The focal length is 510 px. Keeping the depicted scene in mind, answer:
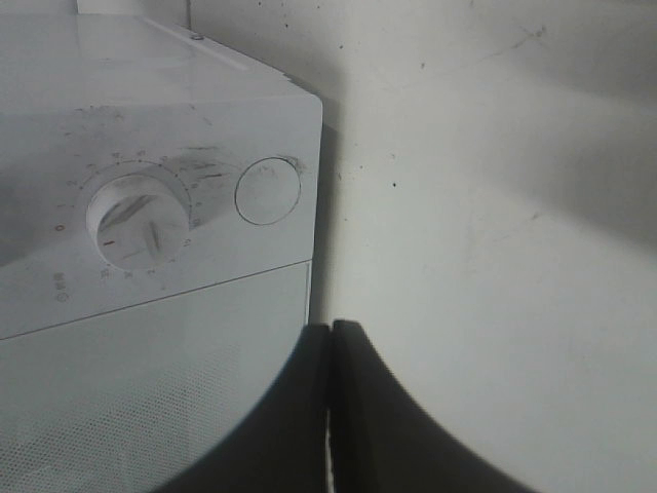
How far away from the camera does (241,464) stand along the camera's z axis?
6.5 cm

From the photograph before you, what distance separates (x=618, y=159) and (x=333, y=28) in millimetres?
159

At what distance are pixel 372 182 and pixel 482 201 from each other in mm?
71

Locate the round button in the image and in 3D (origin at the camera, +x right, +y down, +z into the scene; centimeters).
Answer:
(268,191), at (-2.9, -1.7, 25.1)

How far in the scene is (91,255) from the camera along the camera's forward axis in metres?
0.22

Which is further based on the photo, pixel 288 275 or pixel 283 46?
pixel 283 46

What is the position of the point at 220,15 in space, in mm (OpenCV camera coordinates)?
(-80, -156, 382)

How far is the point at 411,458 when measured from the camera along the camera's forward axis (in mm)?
66

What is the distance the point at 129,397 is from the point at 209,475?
225 mm

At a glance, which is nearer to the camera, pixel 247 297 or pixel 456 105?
pixel 456 105

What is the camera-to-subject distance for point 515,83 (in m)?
0.17

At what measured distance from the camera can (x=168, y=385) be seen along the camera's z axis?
0.891 feet

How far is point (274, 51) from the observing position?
32.0 centimetres

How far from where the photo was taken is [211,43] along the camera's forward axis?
0.35 m

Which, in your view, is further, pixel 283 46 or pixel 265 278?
pixel 283 46

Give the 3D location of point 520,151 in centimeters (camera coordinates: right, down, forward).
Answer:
(6.7, -2.6, 17.8)

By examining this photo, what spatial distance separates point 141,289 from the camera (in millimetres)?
237

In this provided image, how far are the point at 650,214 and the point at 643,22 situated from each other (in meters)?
0.05
